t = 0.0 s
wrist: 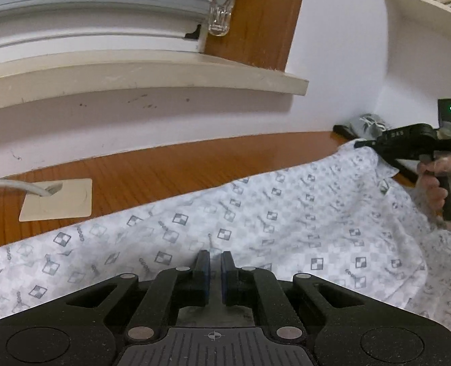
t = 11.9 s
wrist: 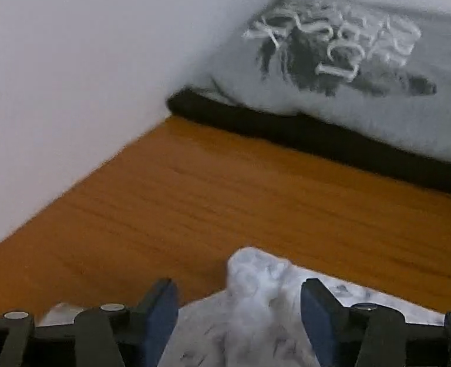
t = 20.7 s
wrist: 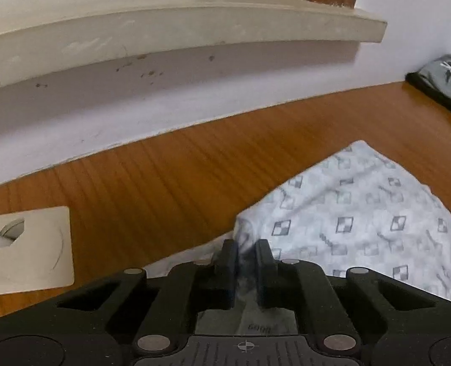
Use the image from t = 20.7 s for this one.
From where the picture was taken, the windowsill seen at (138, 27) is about 15 cm away.
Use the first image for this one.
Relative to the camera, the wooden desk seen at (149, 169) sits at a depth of 26 cm.
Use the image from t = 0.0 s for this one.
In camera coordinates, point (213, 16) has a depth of 31 cm.
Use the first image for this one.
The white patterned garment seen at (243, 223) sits 20 cm from the camera.
